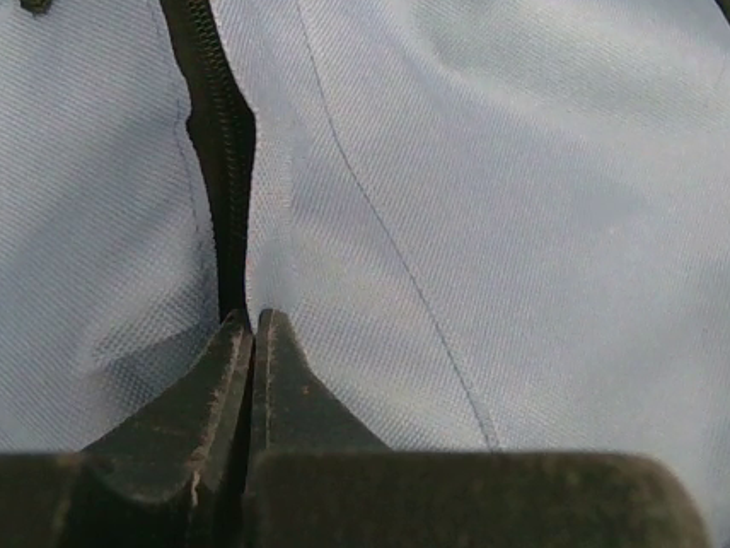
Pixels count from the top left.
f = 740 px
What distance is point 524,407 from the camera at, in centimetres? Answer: 20.8 centimetres.
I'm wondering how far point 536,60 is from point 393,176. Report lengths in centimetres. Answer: 6.0 centimetres.
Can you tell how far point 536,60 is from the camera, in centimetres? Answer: 21.7 centimetres.
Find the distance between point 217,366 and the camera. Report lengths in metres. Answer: 0.109 metres.
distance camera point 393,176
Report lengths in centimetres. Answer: 19.5 centimetres.
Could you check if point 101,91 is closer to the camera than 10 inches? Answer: Yes.
